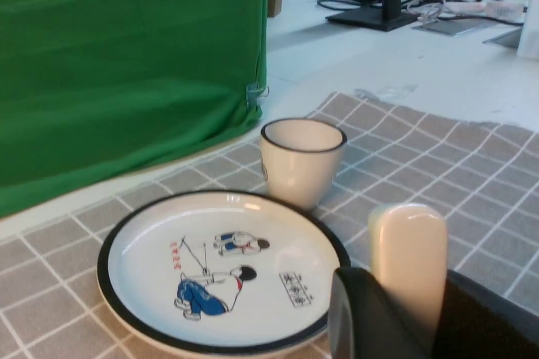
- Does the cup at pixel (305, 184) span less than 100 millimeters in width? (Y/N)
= Y
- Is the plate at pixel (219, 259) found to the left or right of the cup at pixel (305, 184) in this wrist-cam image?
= left
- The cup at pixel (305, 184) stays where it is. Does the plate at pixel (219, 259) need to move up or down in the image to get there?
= up
